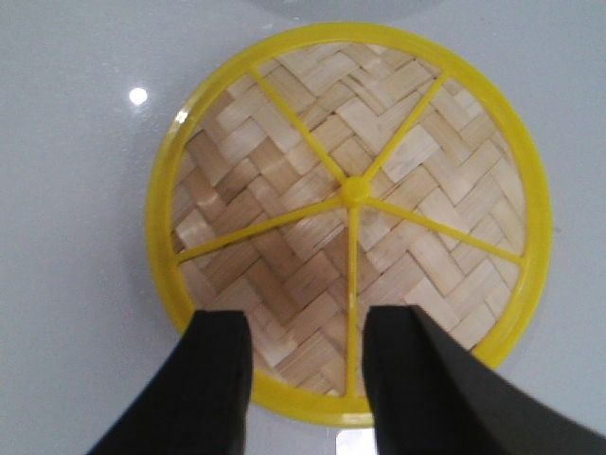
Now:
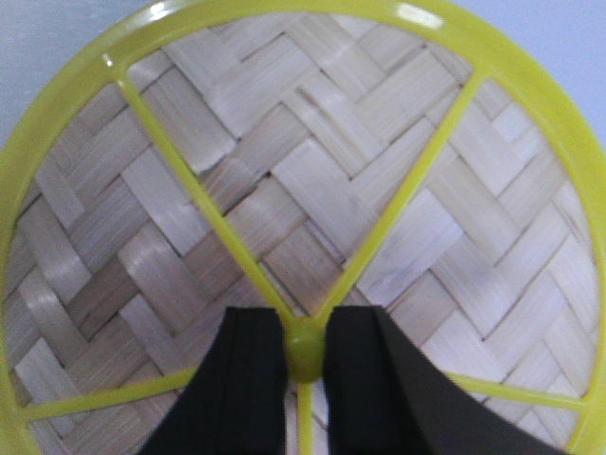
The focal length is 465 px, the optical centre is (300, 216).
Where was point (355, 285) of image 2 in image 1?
[381, 168]
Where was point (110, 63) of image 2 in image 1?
[245, 65]
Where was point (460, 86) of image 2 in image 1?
[434, 78]
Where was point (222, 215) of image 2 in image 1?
[309, 132]
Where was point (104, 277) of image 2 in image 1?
[241, 167]
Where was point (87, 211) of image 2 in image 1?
[233, 134]
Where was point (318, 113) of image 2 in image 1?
[358, 86]
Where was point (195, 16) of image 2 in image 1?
[293, 43]
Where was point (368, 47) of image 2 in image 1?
[384, 58]
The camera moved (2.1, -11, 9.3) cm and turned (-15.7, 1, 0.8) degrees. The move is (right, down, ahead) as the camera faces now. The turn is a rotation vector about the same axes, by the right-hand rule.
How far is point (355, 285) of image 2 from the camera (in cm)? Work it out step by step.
Match in image 1: (381, 168)
Lens distortion: small
Without the rotation = (381, 168) rotated by (15.7, -1, -0.8) degrees = (376, 31)
Parallax in y = 31 - 285 = -254 px
Pixels from centre = 31 - 216 = -185 px
Depth = (focal length * move down - pixels from centre * move ahead) / parallax = (465 * (-11) - (-185) * 9.3) / (-254) = (-5115 - (-1720.5)) / (-254) = -3394.5 / (-254) = 13.4 cm
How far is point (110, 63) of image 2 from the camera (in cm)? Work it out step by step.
Match in image 1: (245, 65)
Lens distortion: small
Without the rotation = (245, 65) rotated by (15.7, -1, -0.8) degrees = (225, -94)
Parallax in y = -94 - 63 = -157 px
Pixels from centre = -94 - 216 = -310 px
Depth = (focal length * move down - pixels from centre * move ahead) / parallax = (465 * (-11) - (-310) * 9.3) / (-157) = (-5115 - (-2883)) / (-157) = -2232 / (-157) = 14.2 cm
